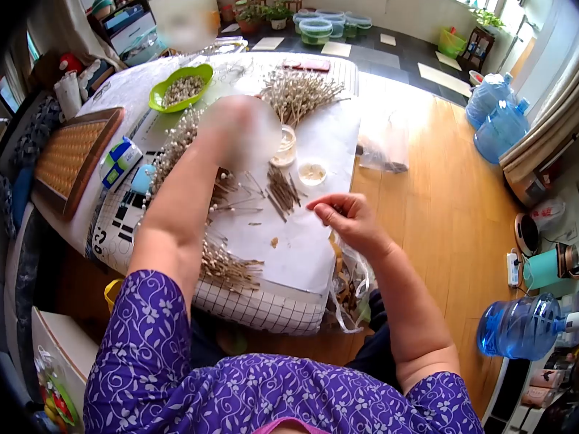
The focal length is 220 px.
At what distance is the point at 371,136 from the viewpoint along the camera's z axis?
0.92 m

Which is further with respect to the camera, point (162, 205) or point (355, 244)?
point (355, 244)

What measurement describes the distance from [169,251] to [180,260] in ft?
0.07

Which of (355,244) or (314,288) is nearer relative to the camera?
(355,244)

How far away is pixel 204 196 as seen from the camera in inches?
11.76

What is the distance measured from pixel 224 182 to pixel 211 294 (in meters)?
0.24

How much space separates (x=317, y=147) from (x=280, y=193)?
149mm

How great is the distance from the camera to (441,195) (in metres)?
0.87

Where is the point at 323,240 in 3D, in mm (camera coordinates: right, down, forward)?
(67, 46, 432)

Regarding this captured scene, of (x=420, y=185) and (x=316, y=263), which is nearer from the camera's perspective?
(x=316, y=263)

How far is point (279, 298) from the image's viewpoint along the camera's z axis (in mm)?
397

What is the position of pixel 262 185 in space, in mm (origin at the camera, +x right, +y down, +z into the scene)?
(-60, -68, 480)

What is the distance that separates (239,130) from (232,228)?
22.5 centimetres

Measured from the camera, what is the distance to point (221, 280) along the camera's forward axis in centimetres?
40.6

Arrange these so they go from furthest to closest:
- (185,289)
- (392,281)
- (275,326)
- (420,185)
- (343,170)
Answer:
1. (420,185)
2. (343,170)
3. (275,326)
4. (392,281)
5. (185,289)

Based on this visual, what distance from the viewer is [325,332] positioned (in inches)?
26.52

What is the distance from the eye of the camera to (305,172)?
48.8 cm

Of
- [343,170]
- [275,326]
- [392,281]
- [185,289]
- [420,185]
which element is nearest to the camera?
[185,289]

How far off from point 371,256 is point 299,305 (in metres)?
0.18

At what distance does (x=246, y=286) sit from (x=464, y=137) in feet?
4.81

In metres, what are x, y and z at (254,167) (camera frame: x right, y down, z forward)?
(-0.078, -0.110, 0.481)

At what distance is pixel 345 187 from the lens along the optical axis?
0.48 metres

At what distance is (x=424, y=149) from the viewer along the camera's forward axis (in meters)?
0.96
